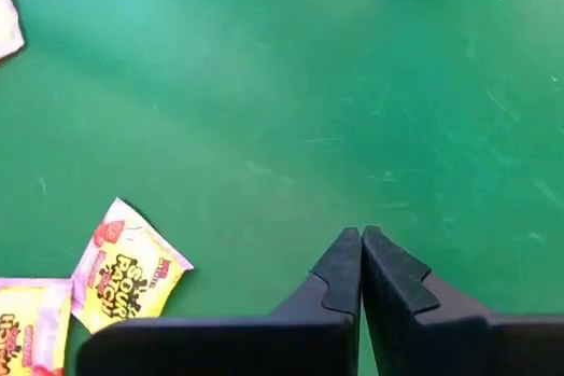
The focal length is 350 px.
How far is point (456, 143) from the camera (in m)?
0.201
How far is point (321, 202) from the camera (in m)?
0.212
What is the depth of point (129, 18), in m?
0.282
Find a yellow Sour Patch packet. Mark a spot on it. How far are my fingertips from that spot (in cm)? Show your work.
Where the fingertips would meet: pixel (361, 242), depth ≈ 10.9 cm
Yellow Sour Patch packet: pixel (130, 269), depth ≈ 21.9 cm
Ahead = object depth - fingertip depth = 21.9 - 10.9 = 11.0 cm
Right of the fingertips ≈ -13.5 cm
Down from the fingertips ≈ 3.6 cm
Distance = √(ahead² + right² + down²) = √(11.0² + (-13.5)² + 3.6²) = 17.8 cm
